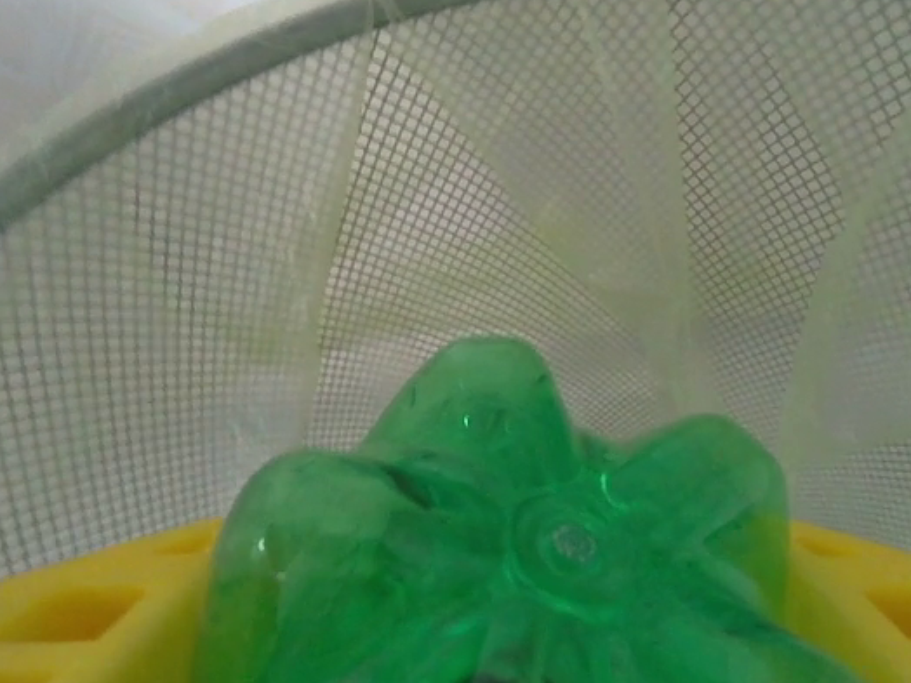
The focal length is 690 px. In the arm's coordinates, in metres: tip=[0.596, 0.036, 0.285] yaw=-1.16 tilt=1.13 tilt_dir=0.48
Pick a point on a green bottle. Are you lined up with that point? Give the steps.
Green bottle: at (510, 551)
Going straight down, the gripper lands at: (504, 549)
Error right in the picture ≈ 0.005 m
Error up in the picture ≈ -0.009 m
Picture right, in the arm's axes = (cos(yaw), sin(yaw)) = (cos(-1.16), sin(-1.16)) = (0.399, -0.917)
Picture up, in the arm's axes = (-sin(yaw), cos(yaw)) = (0.917, 0.399)
Move = error right × picture right + error up × picture up = 0.005 × (0.399, -0.917) + (-0.009) × (0.917, 0.399) = (-0.006, -0.008) m
New position = tip + move = (0.596, 0.036) + (-0.006, -0.008) = (0.590, 0.028) m
Distance to move = √((-0.006)² + (-0.008)²) = 0.010 m
Lined up (within 0.02 m)? 0.010 < 0.02, so yes
